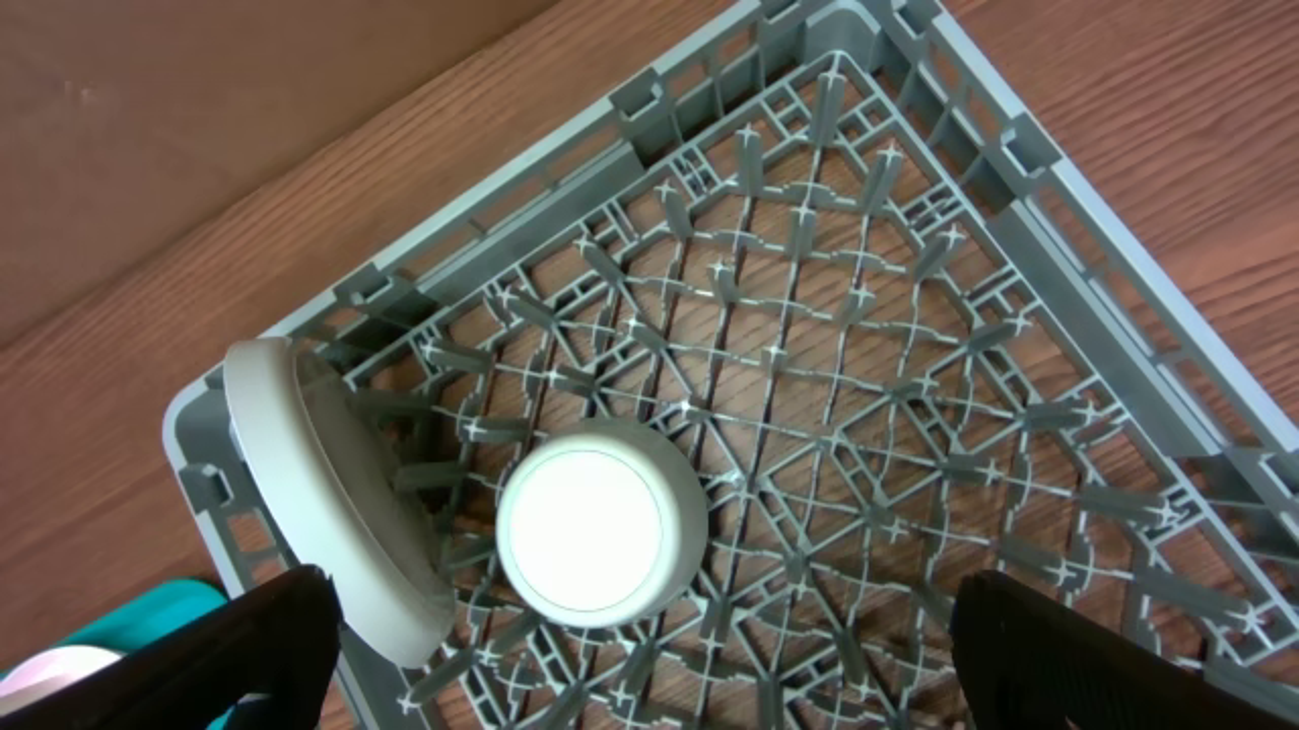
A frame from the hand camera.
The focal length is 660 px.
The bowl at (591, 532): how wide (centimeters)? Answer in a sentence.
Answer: The width across the bowl at (591, 532) works out to 11.4 centimeters.
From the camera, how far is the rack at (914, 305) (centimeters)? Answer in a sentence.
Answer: From where the picture was taken, the rack at (914, 305) is about 40.6 centimeters away.
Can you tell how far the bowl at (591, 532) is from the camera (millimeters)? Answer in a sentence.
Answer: The depth of the bowl at (591, 532) is 337 millimeters.
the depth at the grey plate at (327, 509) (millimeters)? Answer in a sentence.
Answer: The z-distance from the camera to the grey plate at (327, 509) is 258 millimeters.
